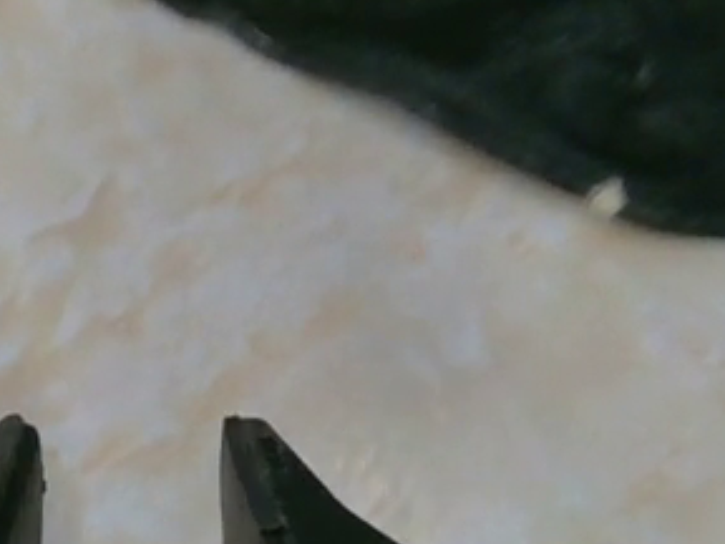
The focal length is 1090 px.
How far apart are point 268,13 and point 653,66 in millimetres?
100

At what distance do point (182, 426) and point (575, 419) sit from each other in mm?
99

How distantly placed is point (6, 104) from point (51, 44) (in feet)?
0.069

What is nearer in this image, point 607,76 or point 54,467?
point 54,467

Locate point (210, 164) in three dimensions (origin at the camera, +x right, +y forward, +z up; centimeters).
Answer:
(-4.1, 28.6, 2.8)

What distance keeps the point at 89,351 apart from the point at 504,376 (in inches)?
4.16

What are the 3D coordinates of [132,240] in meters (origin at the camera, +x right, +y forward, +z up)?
(-0.060, 0.277, 0.008)

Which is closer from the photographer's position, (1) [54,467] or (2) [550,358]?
(1) [54,467]

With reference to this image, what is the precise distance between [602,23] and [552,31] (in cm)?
1.4

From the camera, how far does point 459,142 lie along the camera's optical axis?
11.79 inches

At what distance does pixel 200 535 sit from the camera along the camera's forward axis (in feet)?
0.863

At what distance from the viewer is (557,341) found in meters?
0.292

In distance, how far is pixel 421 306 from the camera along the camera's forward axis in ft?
0.944

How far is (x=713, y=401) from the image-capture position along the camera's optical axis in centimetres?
29.7

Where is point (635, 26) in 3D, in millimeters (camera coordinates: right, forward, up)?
(68, 298, 63)

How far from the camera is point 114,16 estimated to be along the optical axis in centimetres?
29.0

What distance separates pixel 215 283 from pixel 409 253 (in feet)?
0.168

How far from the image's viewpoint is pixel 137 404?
26.7 cm

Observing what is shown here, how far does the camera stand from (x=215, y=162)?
0.286 meters

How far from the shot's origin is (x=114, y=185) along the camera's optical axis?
0.279 metres
